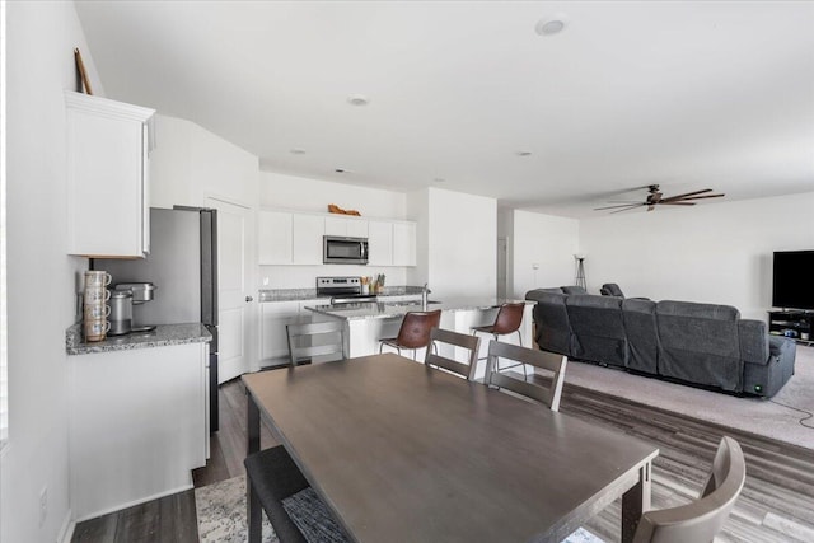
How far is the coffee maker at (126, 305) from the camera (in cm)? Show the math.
Edge pixels: (128, 282), (128, 334)
Real size ≈ 31.0 cm
Size in pixels = 334 − 282 = 52 px
Focal length ≈ 380 px
Distance = focal length × real size ÷ size in pixels = 380 × 31.0 ÷ 52 = 226.5 cm
